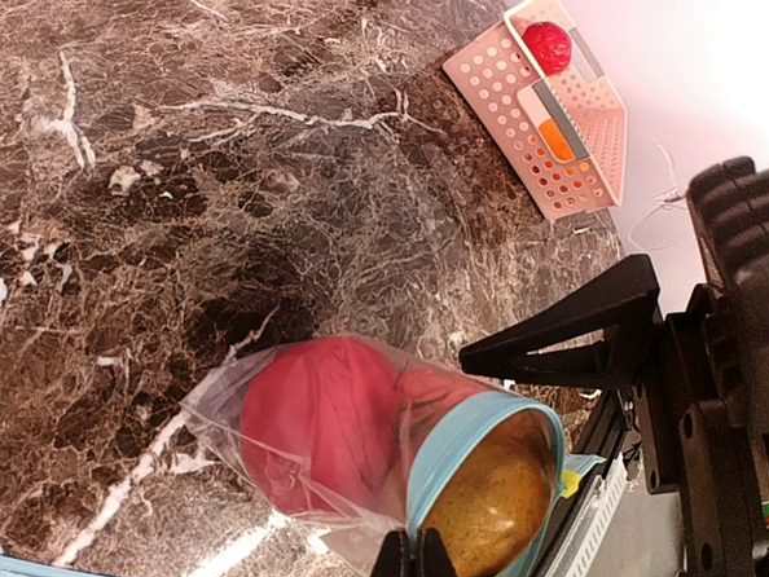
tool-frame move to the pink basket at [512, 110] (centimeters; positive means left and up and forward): -9.3, +10.5, +34.4
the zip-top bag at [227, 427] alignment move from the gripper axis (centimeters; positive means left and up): +8.1, -3.4
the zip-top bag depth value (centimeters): 18.3
